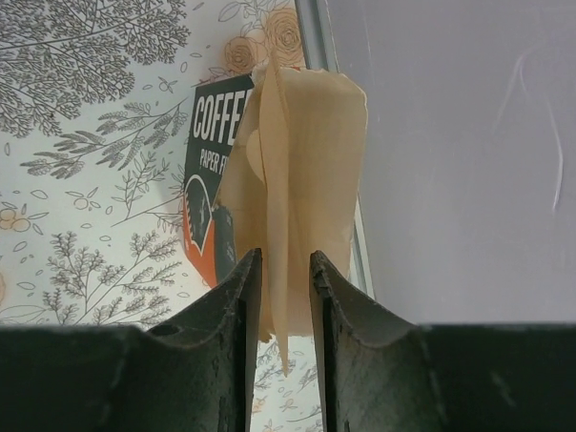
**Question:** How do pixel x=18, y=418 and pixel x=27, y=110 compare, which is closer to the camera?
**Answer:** Looking at pixel x=18, y=418 and pixel x=27, y=110, the camera sits closer to pixel x=18, y=418.

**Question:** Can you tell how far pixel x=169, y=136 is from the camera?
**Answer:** The estimated depth of pixel x=169, y=136 from the camera is 26.9cm.

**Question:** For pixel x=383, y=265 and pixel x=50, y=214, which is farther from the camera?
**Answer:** Between pixel x=383, y=265 and pixel x=50, y=214, the more distant from the lens is pixel x=383, y=265.

